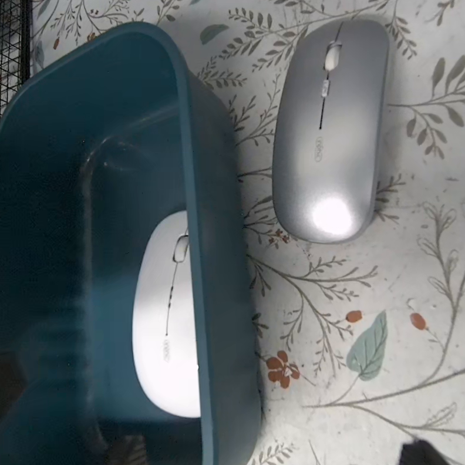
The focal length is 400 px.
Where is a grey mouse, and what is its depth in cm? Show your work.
Pixel: (329, 118)
Edge pixels: (317, 242), (338, 22)
Size in the image = sqrt((338 - 317)^2 + (242 - 22)^2) = 221 px
Physical size ≈ 11.0 cm
Distance = focal length * physical size / size in the image = 400 * 11.0 / 221 = 19.9 cm
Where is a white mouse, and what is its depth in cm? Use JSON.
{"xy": [164, 343], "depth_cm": 21.6}
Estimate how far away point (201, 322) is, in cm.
16.4
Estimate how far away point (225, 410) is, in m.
0.17
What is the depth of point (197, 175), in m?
0.18
